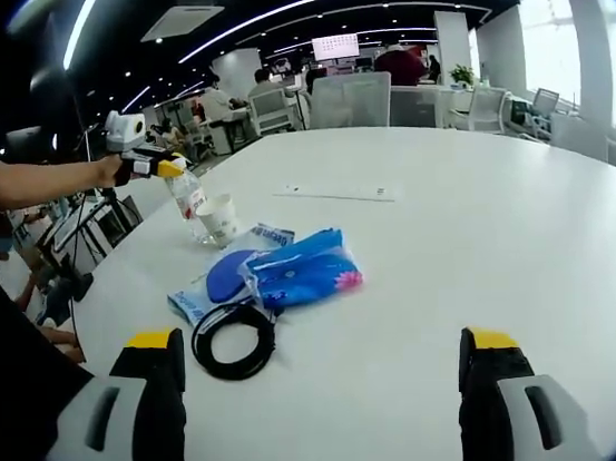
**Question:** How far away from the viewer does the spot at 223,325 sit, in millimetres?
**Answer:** 296 mm

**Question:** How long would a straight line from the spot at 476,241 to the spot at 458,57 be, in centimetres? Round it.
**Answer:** 493 cm

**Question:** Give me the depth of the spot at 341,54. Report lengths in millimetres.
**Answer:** 2309 mm

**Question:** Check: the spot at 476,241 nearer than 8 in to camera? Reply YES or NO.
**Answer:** NO

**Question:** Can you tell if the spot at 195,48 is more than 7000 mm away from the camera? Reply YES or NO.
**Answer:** NO

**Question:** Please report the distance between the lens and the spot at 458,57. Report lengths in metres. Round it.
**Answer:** 2.88 m

